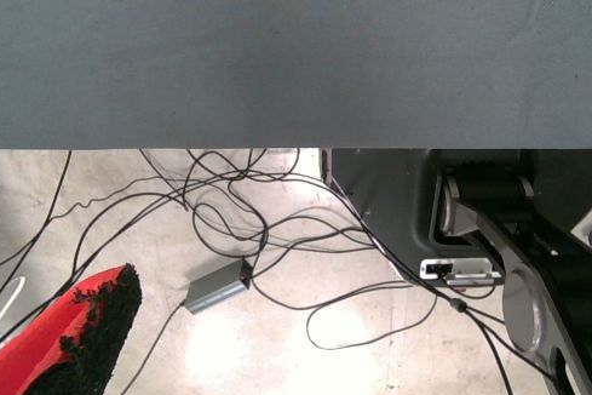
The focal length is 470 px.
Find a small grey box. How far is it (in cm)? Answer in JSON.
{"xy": [218, 287], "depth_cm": 139.3}
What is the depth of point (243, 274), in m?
1.414
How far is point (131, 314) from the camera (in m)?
0.094
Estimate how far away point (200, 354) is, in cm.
169.8
